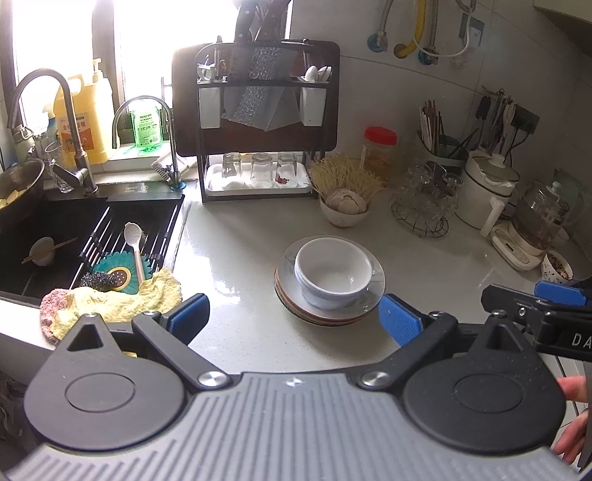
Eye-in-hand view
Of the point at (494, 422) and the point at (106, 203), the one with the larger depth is the point at (106, 203).
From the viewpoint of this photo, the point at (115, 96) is 27.1 inches away.
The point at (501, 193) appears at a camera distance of 23.5 inches.
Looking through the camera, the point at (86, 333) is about 2.9 inches away.
